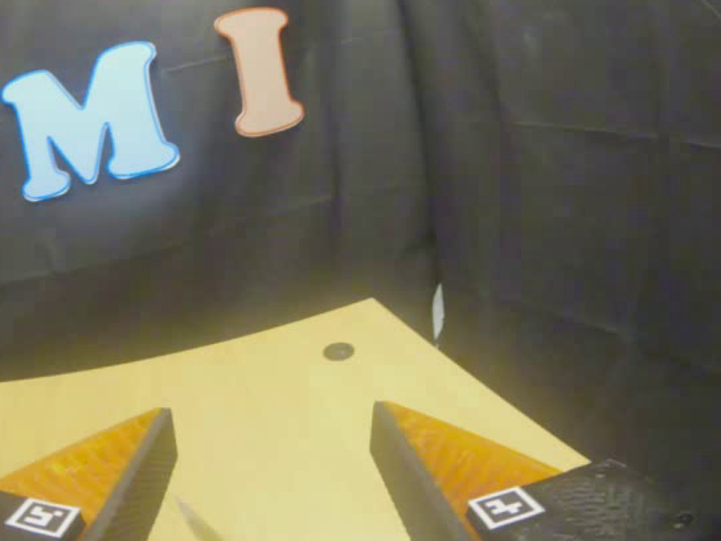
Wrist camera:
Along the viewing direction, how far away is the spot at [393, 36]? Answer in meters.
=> The depth is 0.809m.
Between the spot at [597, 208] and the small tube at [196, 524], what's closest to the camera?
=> Closer: the small tube at [196, 524]
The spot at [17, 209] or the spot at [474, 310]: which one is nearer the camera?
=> That's the spot at [17, 209].
